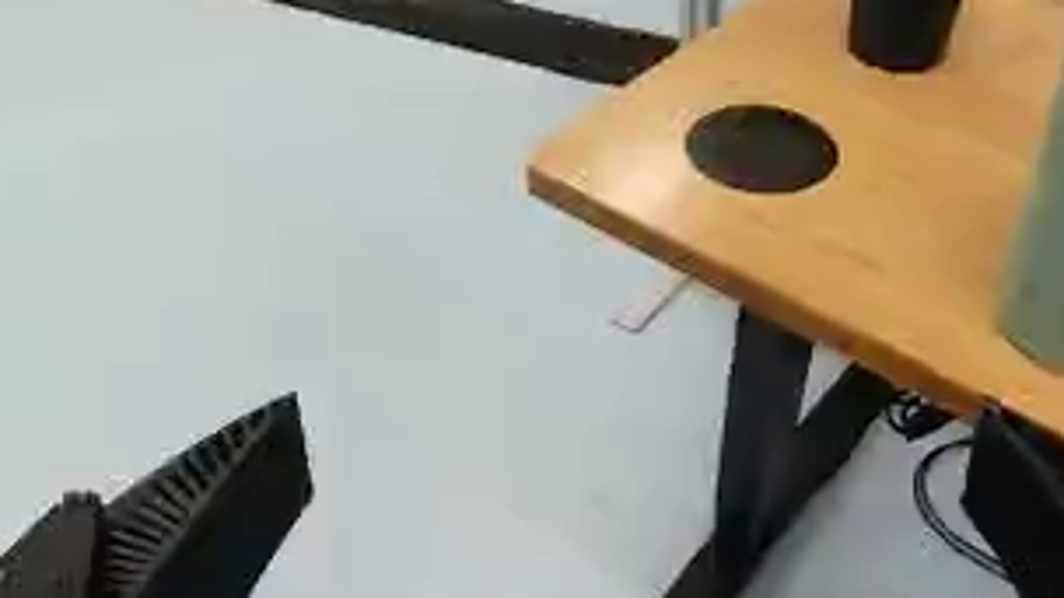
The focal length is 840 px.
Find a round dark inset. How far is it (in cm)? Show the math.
Location: (754, 145)
Edges: (687, 148), (834, 148)
Apparent size = 834 - 687 = 147 px
Physical size ~ 9.0 cm
Depth = focal length * physical size / apparent size = 840 * 9.0 / 147 = 51.4 cm
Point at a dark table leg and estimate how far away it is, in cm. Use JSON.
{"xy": [768, 501], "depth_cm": 98.7}
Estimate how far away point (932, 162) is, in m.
0.506
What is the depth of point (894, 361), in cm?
39.7
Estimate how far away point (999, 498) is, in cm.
16.8
